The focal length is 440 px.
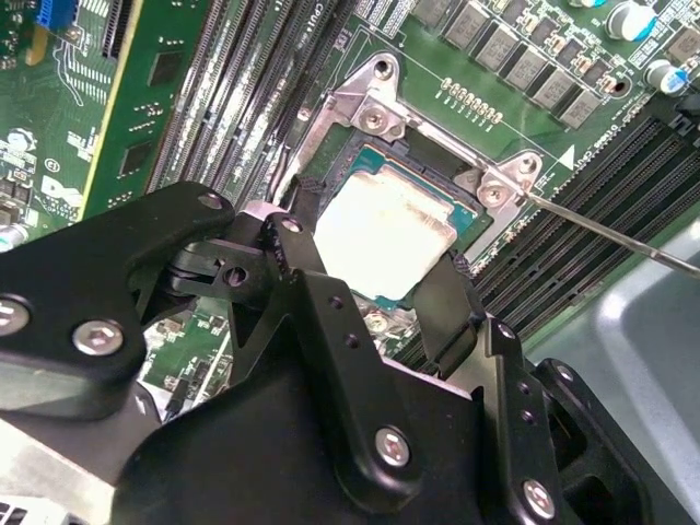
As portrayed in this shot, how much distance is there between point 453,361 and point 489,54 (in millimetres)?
84

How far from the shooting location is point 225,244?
0.338ft

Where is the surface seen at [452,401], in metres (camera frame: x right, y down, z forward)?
(0.021, 0.029, 0.088)

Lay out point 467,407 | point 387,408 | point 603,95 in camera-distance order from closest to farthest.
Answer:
point 387,408 → point 467,407 → point 603,95

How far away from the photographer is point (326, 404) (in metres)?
0.07

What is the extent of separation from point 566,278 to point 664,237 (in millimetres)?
36

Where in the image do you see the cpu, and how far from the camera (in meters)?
[382, 233], 0.149 meters

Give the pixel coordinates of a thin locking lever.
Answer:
[613,235]

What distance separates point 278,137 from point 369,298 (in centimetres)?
6.8

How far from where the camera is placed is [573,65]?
122 millimetres

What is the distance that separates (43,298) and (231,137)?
0.301 ft

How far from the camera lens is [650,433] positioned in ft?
0.44

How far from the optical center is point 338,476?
0.202 feet

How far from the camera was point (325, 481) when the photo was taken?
6.1cm

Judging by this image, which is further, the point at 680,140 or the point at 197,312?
the point at 197,312

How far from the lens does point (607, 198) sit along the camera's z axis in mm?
142

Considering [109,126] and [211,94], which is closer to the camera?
[109,126]

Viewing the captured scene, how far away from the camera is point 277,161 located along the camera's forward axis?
145 millimetres

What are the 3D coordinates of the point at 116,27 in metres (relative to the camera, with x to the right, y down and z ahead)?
(-0.062, -0.063, 0.116)
